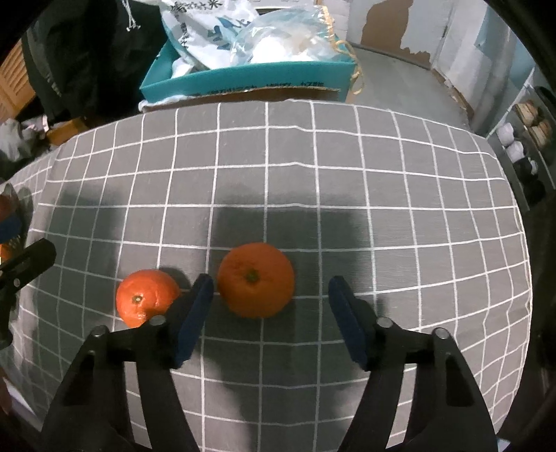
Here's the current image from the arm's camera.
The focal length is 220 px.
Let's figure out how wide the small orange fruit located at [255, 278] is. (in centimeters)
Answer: approx. 4.1 cm
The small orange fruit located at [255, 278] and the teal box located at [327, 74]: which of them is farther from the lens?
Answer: the teal box
